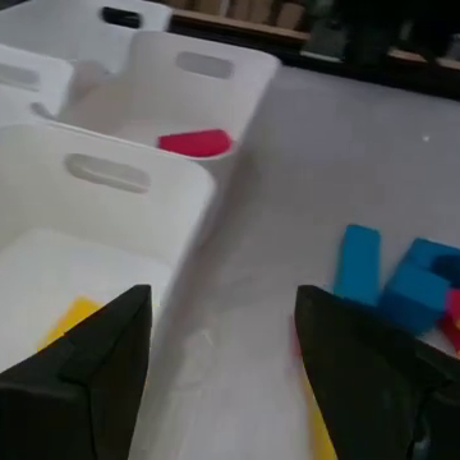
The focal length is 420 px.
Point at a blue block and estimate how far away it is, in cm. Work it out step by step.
Pixel: (355, 280)
Edge pixels: (339, 261), (378, 268)
Size in pixels = √((378 − 339)² + (268 − 261)²) = 40 px
True size ≈ 2.5 cm
Distance from the camera = focal length × true size ÷ size in pixels = 420 × 2.5 ÷ 40 = 26.2 cm
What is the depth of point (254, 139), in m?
0.417
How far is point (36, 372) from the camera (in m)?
0.063
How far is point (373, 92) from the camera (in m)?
0.527
